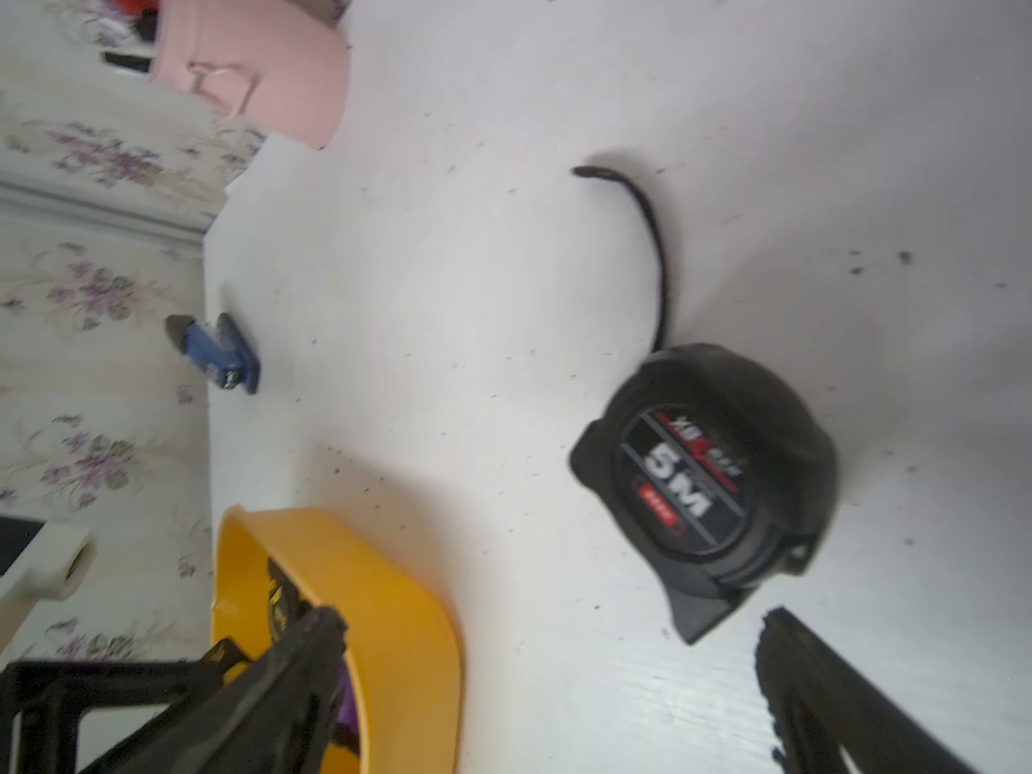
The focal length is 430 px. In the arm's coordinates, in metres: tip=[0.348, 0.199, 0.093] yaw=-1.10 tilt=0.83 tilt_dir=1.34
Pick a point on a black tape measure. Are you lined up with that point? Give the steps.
Black tape measure: pixel (706, 458)
Going straight down, the gripper lands at: (647, 566)
Error right in the picture ≈ 0.019 m
Error up in the picture ≈ 0.033 m
Picture right, in the arm's axes = (cos(yaw), sin(yaw)) = (cos(-1.10), sin(-1.10)) = (0.454, -0.891)
Picture up, in the arm's axes = (-sin(yaw), cos(yaw)) = (0.891, 0.454)
Move = error right * picture right + error up * picture up = 0.019 * (0.454, -0.891) + 0.033 * (0.891, 0.454) = (0.038, -0.002) m
Target = tip + move = (0.348, 0.199) + (0.038, -0.002) = (0.386, 0.197) m
Length of the move = sqrt(0.038^2 + (-0.002)^2) = 0.038 m
Lined up (within 0.02 m)? 0.038 >= 0.02, so no
